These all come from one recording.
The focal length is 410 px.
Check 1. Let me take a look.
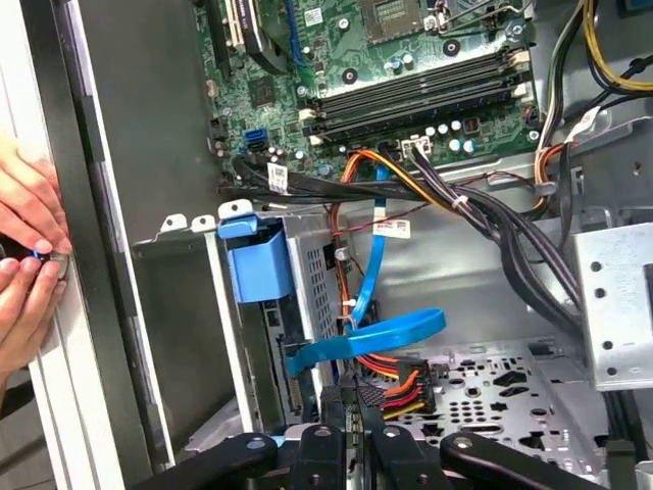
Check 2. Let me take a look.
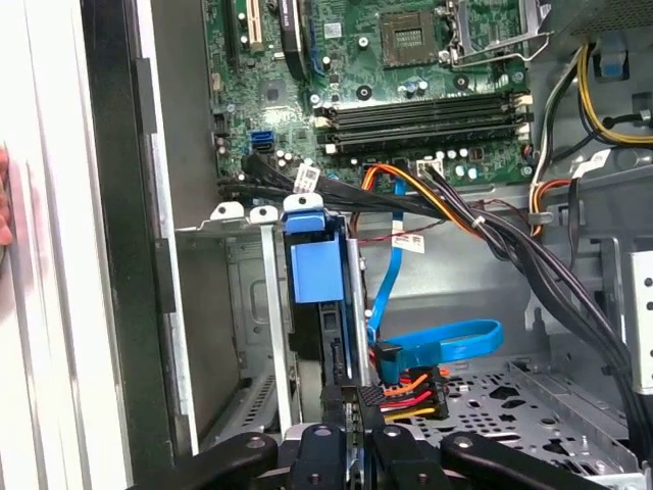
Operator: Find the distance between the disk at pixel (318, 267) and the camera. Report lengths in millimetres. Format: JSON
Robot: {"estimate_mm": 180}
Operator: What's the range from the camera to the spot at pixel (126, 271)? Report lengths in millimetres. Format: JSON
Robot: {"estimate_mm": 166}
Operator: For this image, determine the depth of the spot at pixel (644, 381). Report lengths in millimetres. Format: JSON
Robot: {"estimate_mm": 170}
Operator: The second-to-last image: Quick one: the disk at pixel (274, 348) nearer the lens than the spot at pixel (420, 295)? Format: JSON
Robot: {"estimate": true}
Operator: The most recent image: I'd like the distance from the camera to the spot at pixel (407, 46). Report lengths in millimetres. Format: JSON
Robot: {"estimate_mm": 312}
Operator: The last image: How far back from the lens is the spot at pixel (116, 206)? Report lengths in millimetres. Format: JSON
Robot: {"estimate_mm": 166}
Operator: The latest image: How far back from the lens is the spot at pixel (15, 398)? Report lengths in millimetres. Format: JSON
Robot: {"estimate_mm": 355}
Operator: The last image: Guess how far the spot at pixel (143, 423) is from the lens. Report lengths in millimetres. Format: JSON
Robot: {"estimate_mm": 168}
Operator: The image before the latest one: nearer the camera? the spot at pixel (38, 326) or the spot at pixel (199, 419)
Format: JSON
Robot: {"estimate": "spot at pixel (199, 419)"}
